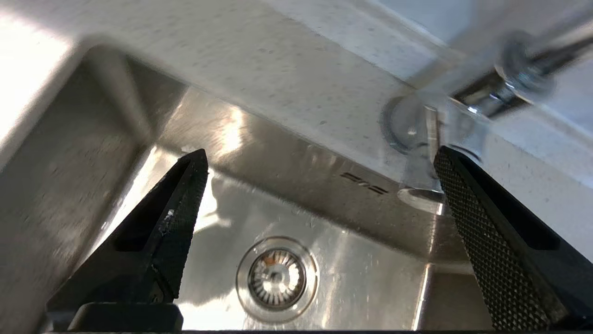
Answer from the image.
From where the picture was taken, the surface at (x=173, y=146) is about 40cm away.
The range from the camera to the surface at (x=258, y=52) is 25cm.
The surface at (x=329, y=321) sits 44cm from the camera.
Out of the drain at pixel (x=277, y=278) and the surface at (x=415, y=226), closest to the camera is the surface at (x=415, y=226).
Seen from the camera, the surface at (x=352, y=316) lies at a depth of 45cm.
